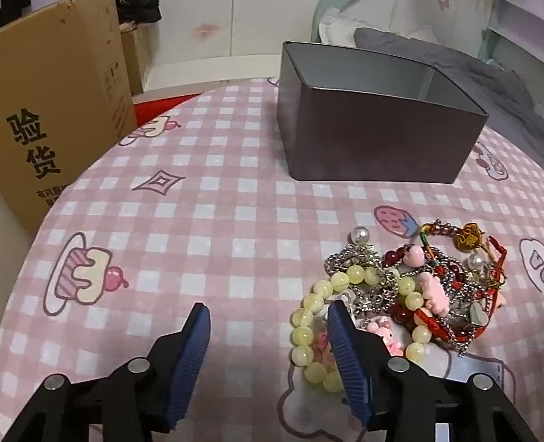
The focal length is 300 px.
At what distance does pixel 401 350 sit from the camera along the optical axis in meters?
0.123

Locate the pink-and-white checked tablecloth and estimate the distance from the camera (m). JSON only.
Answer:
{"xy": [219, 236], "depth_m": 0.162}

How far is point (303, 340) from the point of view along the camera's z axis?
0.124 meters

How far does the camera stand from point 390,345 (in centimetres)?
12.4

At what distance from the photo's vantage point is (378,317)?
0.444 feet

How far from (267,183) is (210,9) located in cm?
123.4

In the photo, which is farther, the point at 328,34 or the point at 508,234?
the point at 328,34

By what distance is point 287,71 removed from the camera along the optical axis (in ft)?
0.617

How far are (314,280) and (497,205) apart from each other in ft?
0.613

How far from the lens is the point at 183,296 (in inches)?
5.38

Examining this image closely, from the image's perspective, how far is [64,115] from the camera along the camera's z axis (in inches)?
21.80

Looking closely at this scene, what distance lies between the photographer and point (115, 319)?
0.407 feet

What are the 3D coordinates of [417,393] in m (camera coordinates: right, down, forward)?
(0.037, 0.043, 0.059)

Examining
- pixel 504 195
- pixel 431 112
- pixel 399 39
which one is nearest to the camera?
pixel 431 112

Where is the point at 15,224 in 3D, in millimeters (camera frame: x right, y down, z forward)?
(-867, -1, 726)

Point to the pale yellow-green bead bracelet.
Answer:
(310, 322)

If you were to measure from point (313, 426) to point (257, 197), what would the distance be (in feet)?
0.430

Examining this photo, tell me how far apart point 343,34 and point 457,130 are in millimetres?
1201

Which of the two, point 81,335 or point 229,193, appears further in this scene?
point 229,193
